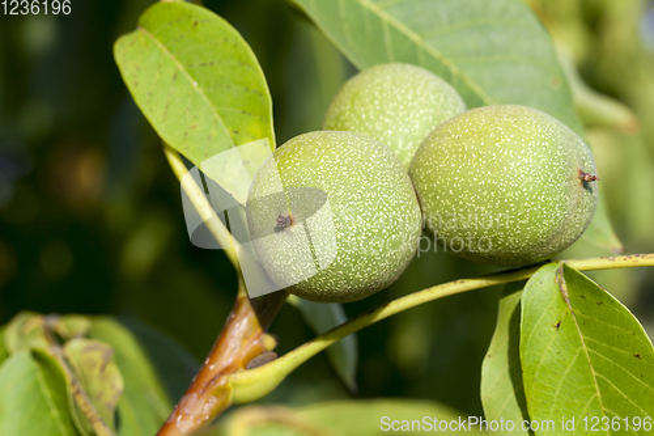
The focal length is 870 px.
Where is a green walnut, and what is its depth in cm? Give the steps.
Pixel: (505, 185)
Edge pixels: (410, 174), (597, 194)
Apparent span = √((597 − 410)² + (194 − 174)²) = 188 px
Real span ≈ 4.7 cm
Distance = focal length × real span / apparent span = 870 × 4.7 / 188 = 21.8 cm
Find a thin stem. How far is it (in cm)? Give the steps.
Pixel: (203, 206)
Edge pixels: (164, 144), (240, 270)
Apparent span = √((240 − 164)² + (270 − 144)²) = 147 px
Real span ≈ 3.9 cm
Distance = focal length × real span / apparent span = 870 × 3.9 / 147 = 23.1 cm
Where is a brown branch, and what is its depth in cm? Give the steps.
Pixel: (225, 363)
Edge pixels: (177, 435), (281, 291)
Apparent span = √((281 − 177)² + (435 − 291)²) = 178 px
Real span ≈ 4.6 cm
Distance = focal length × real span / apparent span = 870 × 4.6 / 178 = 22.5 cm
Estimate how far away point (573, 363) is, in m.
0.214
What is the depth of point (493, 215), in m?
0.216
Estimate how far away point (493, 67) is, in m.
0.282
